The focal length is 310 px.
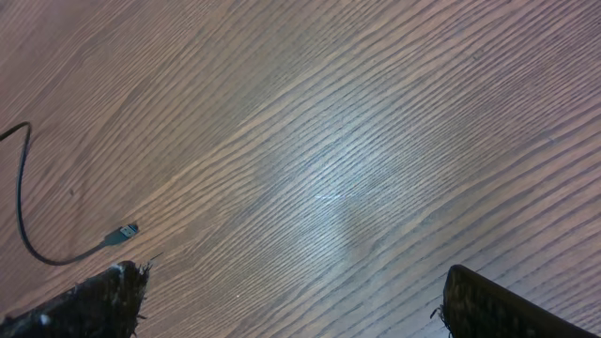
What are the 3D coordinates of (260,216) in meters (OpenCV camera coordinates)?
(-0.036, 0.048, 0.298)

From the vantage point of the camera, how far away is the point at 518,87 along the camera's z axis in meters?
0.243

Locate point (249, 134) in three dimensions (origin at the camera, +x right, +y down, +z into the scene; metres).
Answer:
(-0.049, -0.033, 0.309)

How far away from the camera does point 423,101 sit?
0.263 meters

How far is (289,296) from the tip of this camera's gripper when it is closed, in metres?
0.208

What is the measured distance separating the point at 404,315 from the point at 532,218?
0.420 feet

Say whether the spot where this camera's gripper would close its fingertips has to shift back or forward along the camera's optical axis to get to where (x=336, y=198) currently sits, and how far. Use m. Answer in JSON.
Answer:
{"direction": "forward", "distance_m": 0.184}

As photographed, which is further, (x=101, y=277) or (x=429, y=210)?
(x=429, y=210)

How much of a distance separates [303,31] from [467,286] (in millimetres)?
277

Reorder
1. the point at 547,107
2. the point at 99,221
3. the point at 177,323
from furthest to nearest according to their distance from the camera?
the point at 99,221 > the point at 177,323 > the point at 547,107

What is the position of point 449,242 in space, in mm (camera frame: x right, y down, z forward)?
(125, 62, 249)

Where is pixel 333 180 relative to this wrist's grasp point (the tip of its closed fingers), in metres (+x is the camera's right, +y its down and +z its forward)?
(0.033, -0.023, 0.186)

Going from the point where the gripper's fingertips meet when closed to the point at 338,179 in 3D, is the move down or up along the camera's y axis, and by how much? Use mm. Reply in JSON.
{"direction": "up", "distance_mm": 24}

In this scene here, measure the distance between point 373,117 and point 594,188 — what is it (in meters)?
0.171

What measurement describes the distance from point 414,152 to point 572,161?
0.372ft

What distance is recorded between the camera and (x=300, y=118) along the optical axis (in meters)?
0.294

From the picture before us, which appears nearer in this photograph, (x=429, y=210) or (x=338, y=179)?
(x=429, y=210)

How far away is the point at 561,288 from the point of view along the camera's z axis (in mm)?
225

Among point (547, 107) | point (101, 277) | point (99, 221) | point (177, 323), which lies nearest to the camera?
point (101, 277)

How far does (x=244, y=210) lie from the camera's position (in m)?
0.304

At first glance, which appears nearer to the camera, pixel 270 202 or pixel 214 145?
pixel 270 202

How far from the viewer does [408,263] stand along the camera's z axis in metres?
0.257

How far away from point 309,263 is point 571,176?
0.219 metres

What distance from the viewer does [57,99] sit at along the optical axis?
0.391 meters

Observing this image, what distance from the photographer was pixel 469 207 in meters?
0.247

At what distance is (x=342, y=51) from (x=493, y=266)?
22.5 cm

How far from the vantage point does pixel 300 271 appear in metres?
0.283
